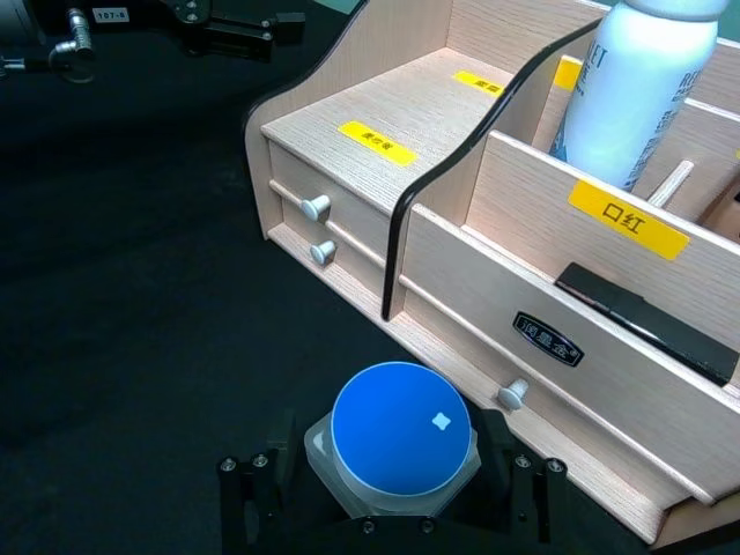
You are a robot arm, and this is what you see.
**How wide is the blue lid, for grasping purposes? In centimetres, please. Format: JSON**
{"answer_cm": 5.2}

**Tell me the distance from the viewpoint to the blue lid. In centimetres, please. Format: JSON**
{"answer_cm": 17.0}

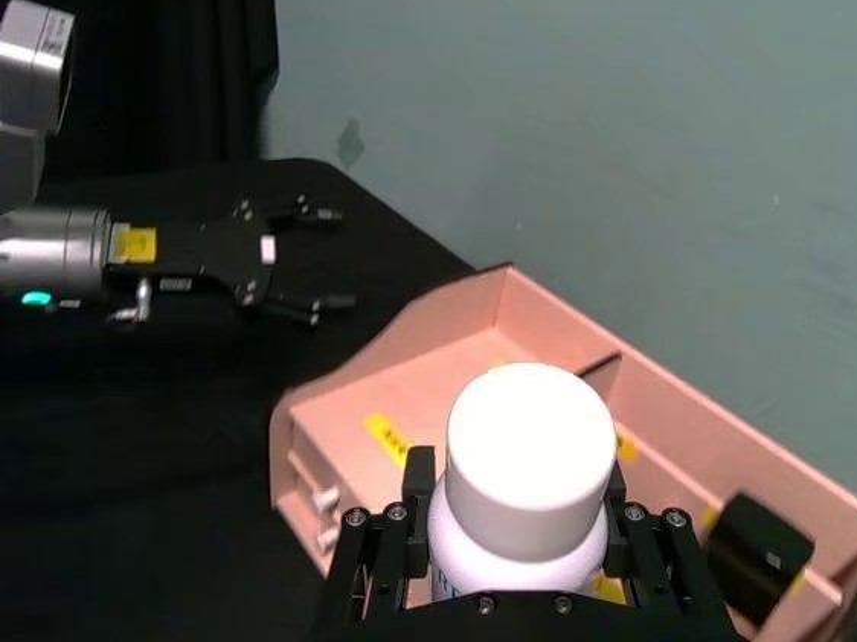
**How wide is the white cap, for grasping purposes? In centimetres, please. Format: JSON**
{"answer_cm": 3.2}

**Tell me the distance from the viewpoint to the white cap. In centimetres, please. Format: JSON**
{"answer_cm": 11.6}

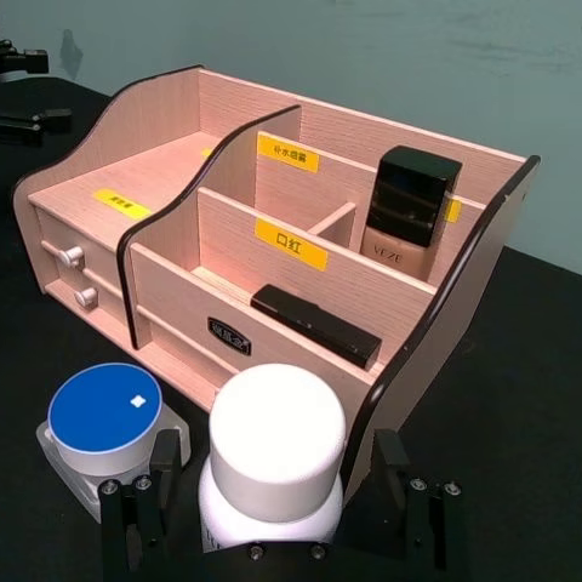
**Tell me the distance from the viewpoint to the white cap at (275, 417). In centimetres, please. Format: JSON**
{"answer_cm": 12.3}

